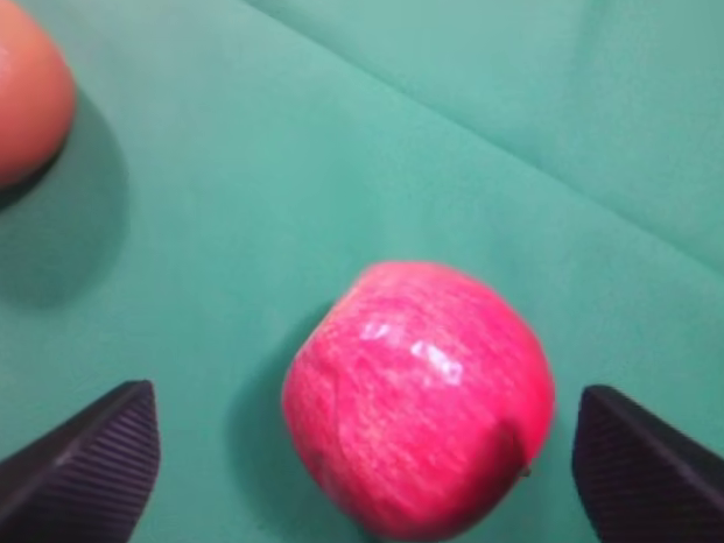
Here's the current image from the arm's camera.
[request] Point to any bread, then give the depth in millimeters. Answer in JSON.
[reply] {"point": null, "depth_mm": null}
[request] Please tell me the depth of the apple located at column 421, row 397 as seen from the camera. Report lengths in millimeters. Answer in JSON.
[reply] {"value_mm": 143}
